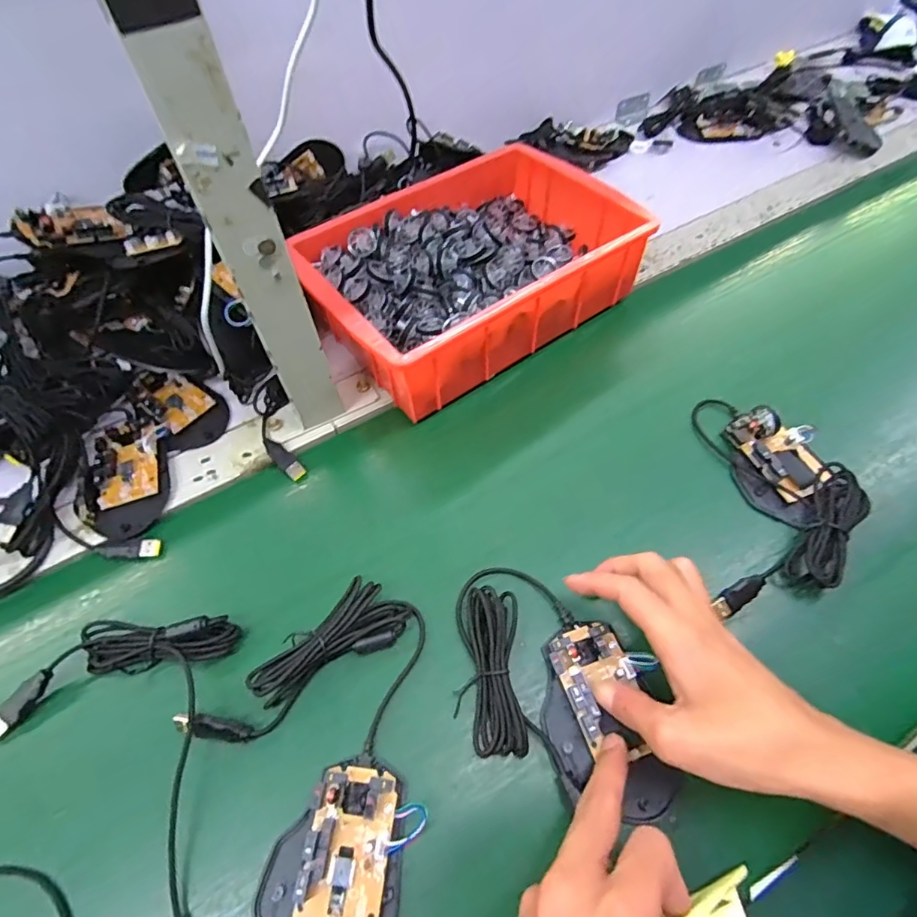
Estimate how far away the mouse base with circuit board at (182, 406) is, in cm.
46.3
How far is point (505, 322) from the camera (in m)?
0.461
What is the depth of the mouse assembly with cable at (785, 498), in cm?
38.7
